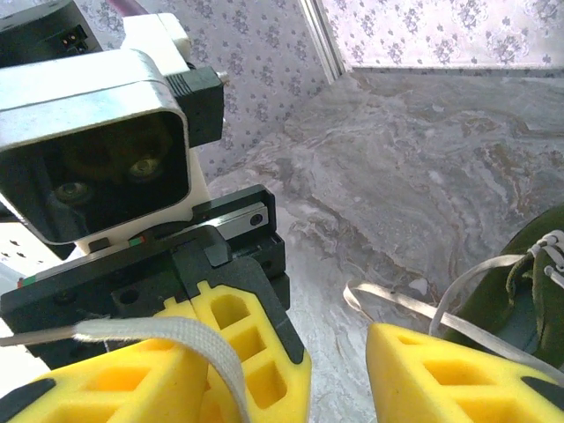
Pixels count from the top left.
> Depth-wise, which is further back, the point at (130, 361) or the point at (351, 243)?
the point at (351, 243)
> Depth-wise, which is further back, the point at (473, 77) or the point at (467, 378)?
the point at (473, 77)
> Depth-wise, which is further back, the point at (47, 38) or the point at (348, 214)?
the point at (348, 214)
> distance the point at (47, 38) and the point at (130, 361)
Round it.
approx. 5 inches
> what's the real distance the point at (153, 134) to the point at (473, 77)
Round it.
approx. 27 inches
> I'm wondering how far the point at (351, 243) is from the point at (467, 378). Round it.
approx. 16 inches
